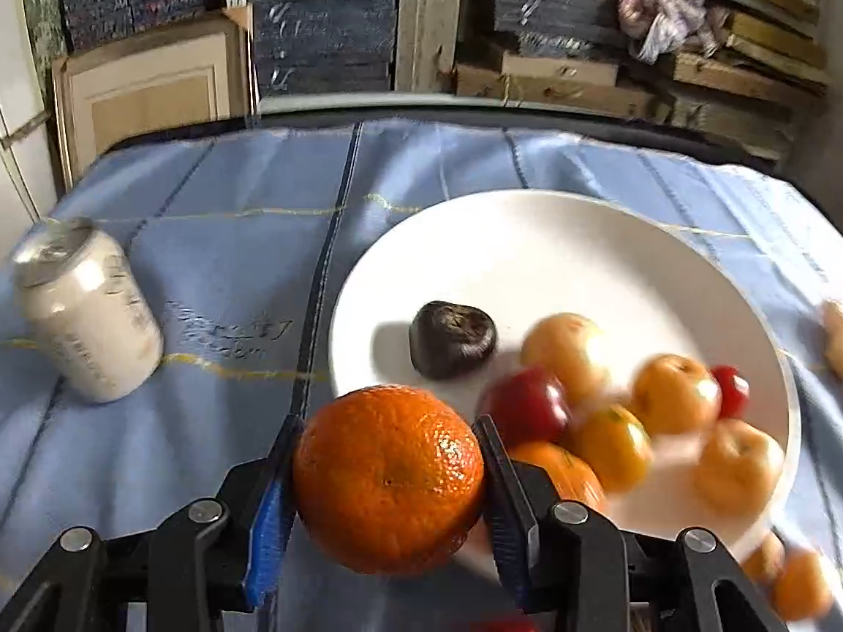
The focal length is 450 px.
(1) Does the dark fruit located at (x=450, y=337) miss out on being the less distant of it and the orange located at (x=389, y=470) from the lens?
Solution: Yes.
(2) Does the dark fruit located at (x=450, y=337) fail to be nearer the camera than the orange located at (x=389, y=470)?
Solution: Yes.
